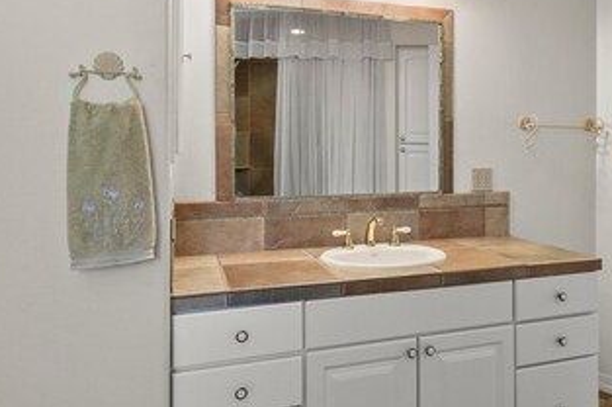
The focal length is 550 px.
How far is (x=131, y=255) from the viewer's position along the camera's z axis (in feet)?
4.96

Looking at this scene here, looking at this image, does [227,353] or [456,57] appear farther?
[456,57]

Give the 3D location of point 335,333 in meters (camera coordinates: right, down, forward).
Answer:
(0.10, 0.40, 1.75)

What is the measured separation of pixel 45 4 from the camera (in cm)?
142

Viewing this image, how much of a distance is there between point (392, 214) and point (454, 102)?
1.98ft

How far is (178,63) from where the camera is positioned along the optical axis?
1833 millimetres

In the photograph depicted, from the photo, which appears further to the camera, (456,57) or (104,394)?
(456,57)

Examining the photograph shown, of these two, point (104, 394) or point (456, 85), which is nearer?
point (104, 394)

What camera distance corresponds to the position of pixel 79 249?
147 centimetres

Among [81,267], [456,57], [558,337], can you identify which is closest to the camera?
[81,267]

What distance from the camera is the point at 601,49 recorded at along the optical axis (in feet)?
8.86

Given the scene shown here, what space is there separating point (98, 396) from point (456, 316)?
111 cm

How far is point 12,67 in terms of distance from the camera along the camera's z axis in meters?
1.42

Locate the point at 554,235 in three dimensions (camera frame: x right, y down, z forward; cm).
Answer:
(126, 16, 273)

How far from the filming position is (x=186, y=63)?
2.13 metres

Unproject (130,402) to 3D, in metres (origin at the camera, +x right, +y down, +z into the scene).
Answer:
(-0.46, 0.52, 1.56)

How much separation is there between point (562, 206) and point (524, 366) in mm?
1080

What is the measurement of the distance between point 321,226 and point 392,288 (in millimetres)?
611

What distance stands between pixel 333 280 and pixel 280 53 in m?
1.00

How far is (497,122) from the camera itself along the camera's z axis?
2.59 m

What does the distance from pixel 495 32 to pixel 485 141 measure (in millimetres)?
529

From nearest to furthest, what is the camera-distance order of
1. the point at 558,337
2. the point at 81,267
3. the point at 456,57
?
the point at 81,267 → the point at 558,337 → the point at 456,57

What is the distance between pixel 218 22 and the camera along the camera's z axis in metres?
2.15
